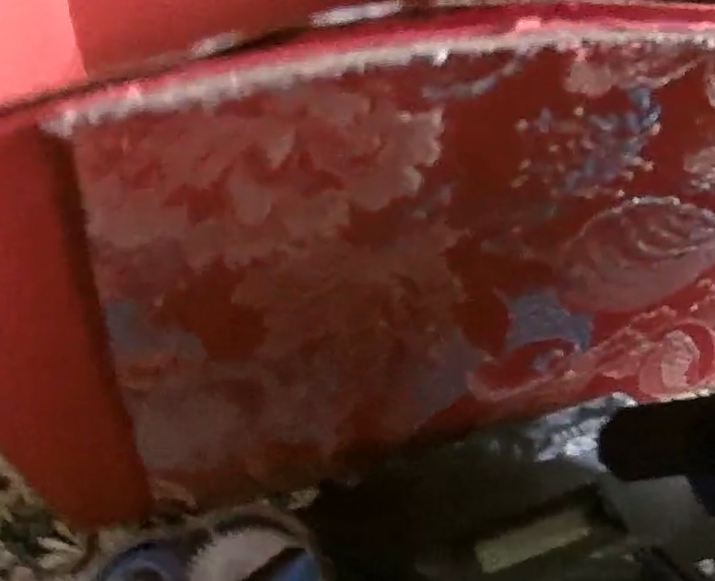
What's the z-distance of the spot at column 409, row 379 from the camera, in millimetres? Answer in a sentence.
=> The depth of the spot at column 409, row 379 is 157 mm.
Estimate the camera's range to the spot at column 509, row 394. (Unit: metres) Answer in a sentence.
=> The distance from the camera to the spot at column 509, row 394 is 0.168 m.
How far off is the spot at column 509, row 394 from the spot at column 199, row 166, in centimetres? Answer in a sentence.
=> A string stretched from the spot at column 199, row 166 to the spot at column 509, row 394 would measure 9.8 cm.
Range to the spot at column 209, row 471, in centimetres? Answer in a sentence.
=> Relative to the camera, the spot at column 209, row 471 sits at a depth of 16.7 cm.
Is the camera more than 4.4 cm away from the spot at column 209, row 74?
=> yes
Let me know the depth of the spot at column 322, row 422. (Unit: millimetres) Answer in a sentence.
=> Measured from the camera, the spot at column 322, row 422 is 161 mm away.
